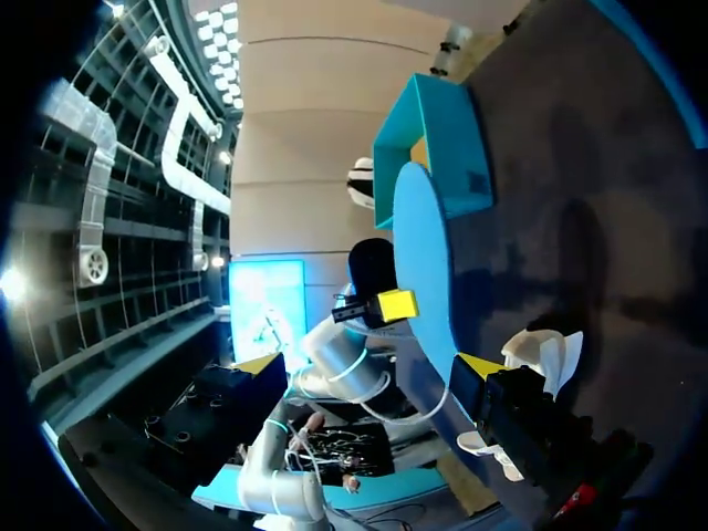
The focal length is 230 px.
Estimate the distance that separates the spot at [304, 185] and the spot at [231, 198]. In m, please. I'd say 0.69 m.
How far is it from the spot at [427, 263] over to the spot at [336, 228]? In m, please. approx 1.94 m
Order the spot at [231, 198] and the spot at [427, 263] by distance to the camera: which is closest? The spot at [427, 263], by the look of it.
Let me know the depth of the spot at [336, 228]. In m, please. 2.03 m.
